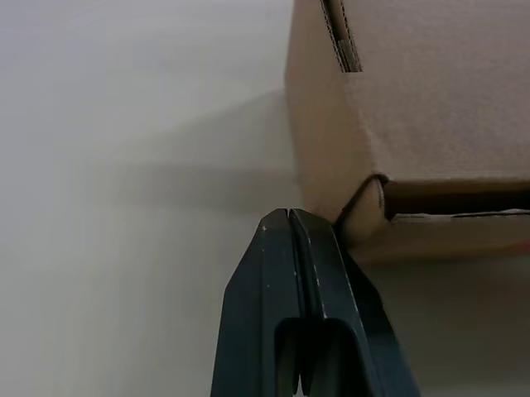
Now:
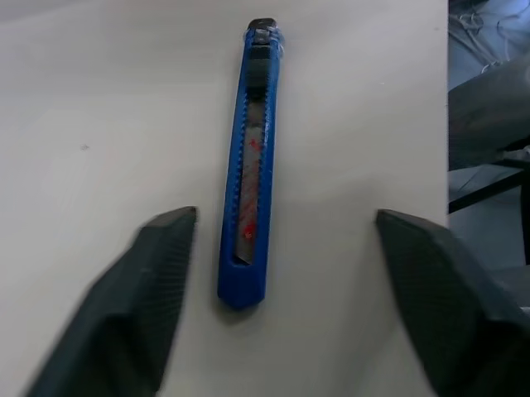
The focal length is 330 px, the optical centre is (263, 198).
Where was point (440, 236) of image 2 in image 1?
on the gripper
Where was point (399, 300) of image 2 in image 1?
on the gripper
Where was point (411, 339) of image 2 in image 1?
on the gripper
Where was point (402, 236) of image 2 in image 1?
on the gripper
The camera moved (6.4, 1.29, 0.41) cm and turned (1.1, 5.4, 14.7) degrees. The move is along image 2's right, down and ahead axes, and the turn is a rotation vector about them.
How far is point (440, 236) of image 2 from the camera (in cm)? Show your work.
In image 1: it moves with the camera, so can't triangulate
Estimated depth: about 7.4 cm
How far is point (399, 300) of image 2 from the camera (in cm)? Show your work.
In image 1: it moves with the camera, so can't triangulate
Estimated depth: about 8.8 cm
